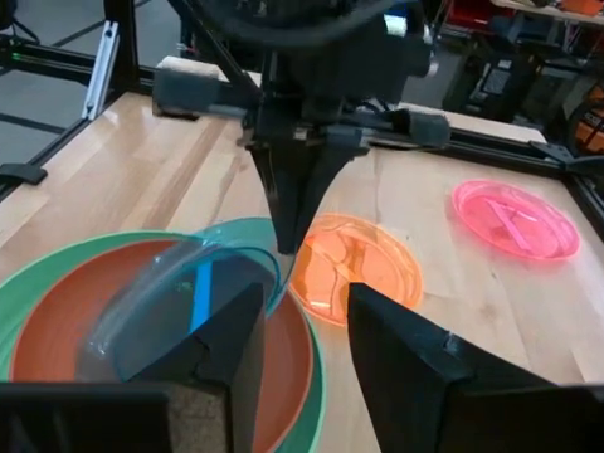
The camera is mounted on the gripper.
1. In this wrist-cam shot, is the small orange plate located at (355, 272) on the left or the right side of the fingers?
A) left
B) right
B)
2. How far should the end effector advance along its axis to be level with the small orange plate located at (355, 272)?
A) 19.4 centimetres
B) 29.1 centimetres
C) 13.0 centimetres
B)
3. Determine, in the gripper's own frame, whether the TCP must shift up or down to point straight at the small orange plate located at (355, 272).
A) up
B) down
B)
